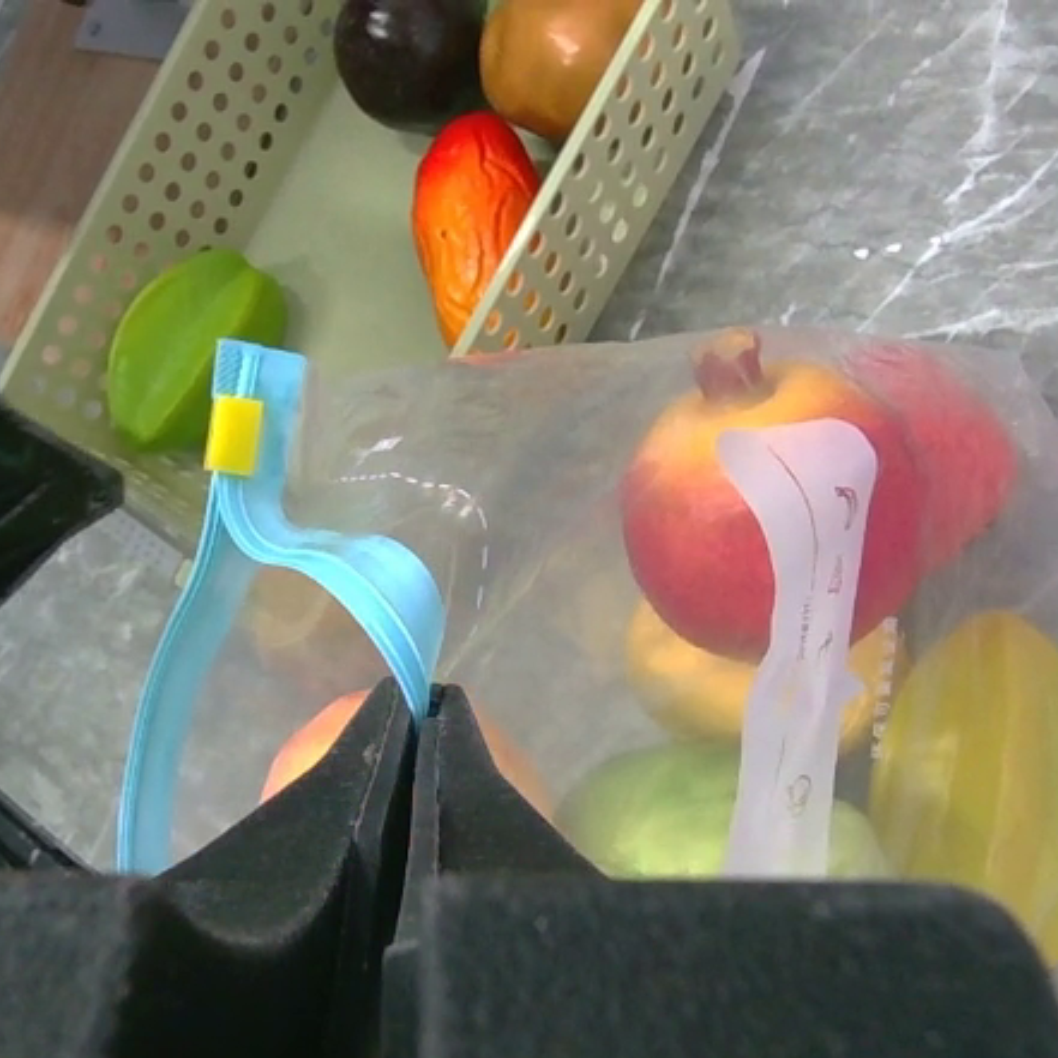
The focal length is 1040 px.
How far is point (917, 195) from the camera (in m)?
0.362
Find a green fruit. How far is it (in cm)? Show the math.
Pixel: (212, 301)
Edges: (119, 435), (249, 265)
Apparent size = √((249 − 119)² + (435 − 265)²) = 214 px
Physical size ≈ 9.5 cm
Depth = focal length × physical size ÷ apparent size = 1040 × 9.5 ÷ 214 = 46.2 cm
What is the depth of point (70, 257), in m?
0.441
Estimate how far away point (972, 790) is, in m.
0.261
